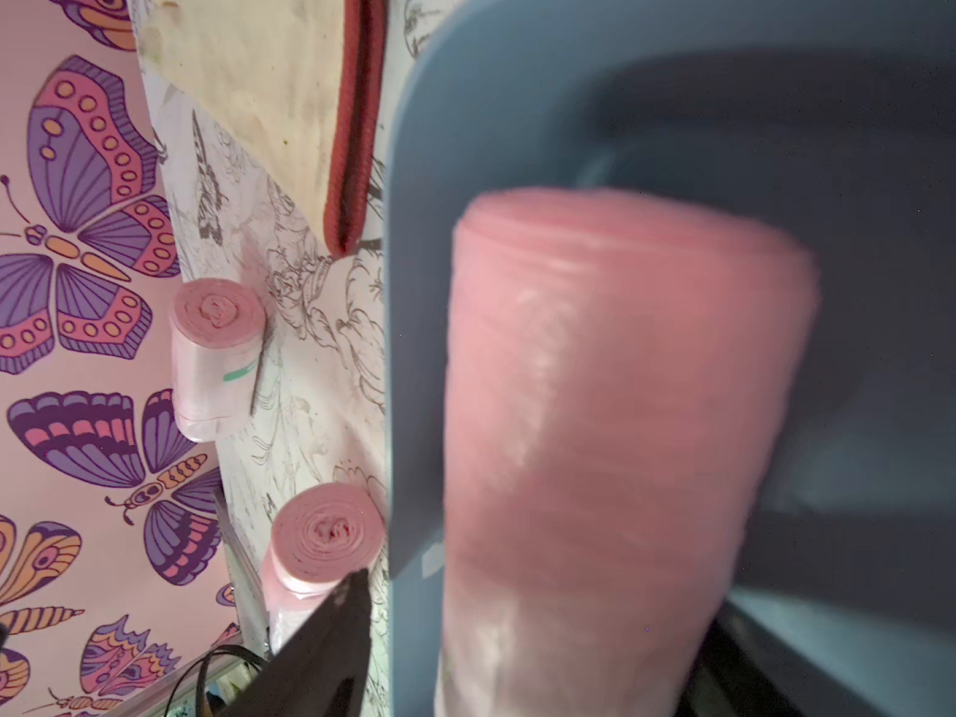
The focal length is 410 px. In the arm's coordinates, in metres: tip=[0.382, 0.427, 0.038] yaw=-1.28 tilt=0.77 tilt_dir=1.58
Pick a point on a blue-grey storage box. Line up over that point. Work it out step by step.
Blue-grey storage box: pixel (948, 255)
Where the gripper would land: (570, 543)
Error right in the picture ≈ 0.057 m
Error up in the picture ≈ 0.073 m
Picture right, in the arm's axes = (cos(yaw), sin(yaw)) = (cos(-1.28), sin(-1.28)) = (0.287, -0.958)
Picture up, in the arm's axes = (-sin(yaw), cos(yaw)) = (0.958, 0.287)
Move = error right * picture right + error up * picture up = 0.057 * (0.287, -0.958) + 0.073 * (0.958, 0.287) = (0.086, -0.034) m
Target = tip + move = (0.382, 0.427) + (0.086, -0.034) = (0.468, 0.393) m
Distance to move = sqrt(0.086^2 + (-0.034)^2) = 0.092 m
Lined up before the move (within 0.02 m)? 0.092 >= 0.02, so no
